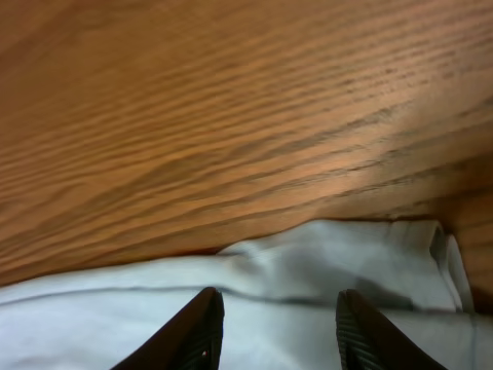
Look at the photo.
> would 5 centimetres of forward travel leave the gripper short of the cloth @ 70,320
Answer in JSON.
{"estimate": true}
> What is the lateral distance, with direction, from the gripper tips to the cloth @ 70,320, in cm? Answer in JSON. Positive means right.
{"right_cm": -13.6}
